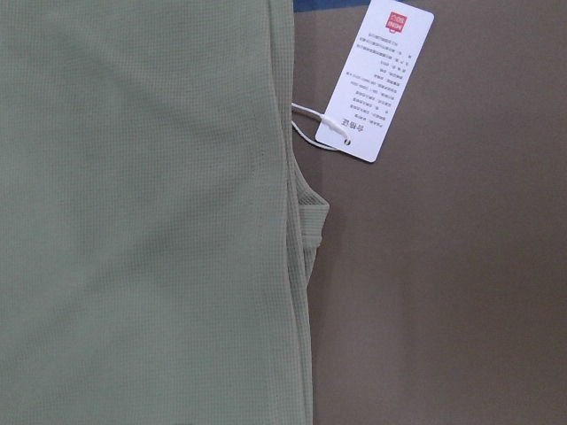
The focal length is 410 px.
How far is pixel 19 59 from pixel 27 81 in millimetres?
16

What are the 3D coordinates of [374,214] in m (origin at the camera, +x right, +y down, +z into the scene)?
(0.055, 0.002, 0.253)

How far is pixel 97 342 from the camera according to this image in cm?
25.5

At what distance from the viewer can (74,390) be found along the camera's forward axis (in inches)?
10.00

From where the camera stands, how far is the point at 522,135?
0.820ft

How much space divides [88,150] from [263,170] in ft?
0.37

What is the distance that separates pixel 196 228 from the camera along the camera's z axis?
0.835 ft

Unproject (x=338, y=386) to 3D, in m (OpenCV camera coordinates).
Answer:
(0.033, 0.107, 0.250)

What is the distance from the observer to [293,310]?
0.811 feet

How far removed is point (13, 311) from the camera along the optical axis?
0.26 metres

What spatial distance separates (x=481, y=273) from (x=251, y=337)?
0.14m

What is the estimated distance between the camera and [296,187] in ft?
0.83

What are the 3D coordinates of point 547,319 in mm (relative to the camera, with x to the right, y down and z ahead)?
(157, 65, 245)

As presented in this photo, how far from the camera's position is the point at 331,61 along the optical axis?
25.8cm

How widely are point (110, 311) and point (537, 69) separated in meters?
0.30

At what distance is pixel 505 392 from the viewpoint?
9.62 inches

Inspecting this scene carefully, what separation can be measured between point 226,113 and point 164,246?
0.09 metres

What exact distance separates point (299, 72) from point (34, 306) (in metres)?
0.22
